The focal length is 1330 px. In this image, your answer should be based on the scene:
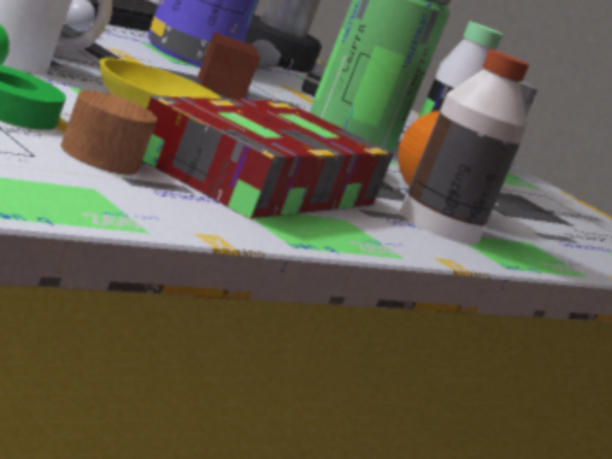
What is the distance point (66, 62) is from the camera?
1.032m

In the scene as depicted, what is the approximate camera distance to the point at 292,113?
0.949m

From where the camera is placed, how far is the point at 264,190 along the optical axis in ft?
2.633

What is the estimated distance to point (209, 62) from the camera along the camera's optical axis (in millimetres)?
1129

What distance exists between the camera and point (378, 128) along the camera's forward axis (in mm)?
1128

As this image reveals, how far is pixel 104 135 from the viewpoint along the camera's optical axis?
77.8 centimetres

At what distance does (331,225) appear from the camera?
86.4 centimetres

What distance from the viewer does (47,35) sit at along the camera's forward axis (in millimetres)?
950

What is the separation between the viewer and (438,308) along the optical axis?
0.874m

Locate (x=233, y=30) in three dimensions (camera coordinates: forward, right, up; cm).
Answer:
(122.5, -6.7, 18.4)
